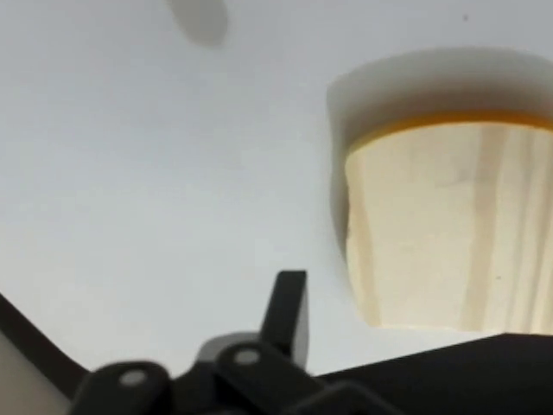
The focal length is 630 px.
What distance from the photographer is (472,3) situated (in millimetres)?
134

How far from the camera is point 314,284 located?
0.631 ft

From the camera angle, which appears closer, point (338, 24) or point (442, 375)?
point (338, 24)

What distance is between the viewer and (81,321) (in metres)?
0.22

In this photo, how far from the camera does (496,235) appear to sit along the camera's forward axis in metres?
0.17

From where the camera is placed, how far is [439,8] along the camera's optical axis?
0.446 ft

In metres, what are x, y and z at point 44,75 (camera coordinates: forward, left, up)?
(0.169, 0.057, 0.033)

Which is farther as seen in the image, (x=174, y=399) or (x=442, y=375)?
(x=442, y=375)

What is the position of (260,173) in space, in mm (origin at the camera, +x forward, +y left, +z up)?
(172, 4, 9)

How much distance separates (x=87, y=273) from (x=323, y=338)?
78 millimetres

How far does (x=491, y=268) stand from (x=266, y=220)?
6.5 centimetres

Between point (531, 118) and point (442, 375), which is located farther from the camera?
point (442, 375)

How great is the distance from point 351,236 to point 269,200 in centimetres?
2.5

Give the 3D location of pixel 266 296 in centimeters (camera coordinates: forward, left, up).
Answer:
(19.9, 0.3, -2.8)

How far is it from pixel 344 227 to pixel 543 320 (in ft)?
0.22

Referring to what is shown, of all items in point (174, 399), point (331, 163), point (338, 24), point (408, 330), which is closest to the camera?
point (174, 399)

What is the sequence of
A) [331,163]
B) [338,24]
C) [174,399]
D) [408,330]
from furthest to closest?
[408,330] > [331,163] > [338,24] > [174,399]

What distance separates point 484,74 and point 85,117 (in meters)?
0.10

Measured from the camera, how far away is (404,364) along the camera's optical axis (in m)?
0.22

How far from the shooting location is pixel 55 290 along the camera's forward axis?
0.22 metres

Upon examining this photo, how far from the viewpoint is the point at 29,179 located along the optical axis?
0.19 metres

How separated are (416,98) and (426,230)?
0.125ft

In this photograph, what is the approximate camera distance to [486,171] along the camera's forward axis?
0.505ft
